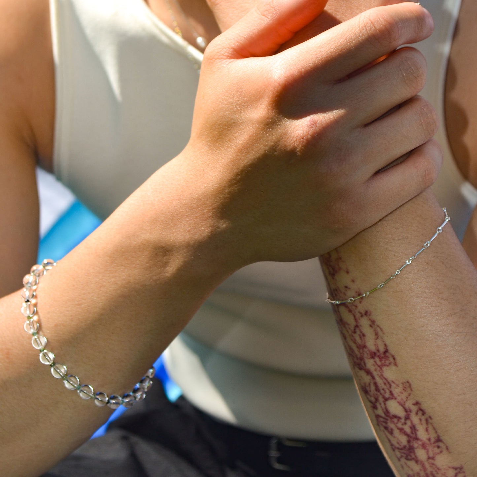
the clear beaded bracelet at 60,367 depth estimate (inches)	13
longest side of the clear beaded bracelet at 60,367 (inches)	3
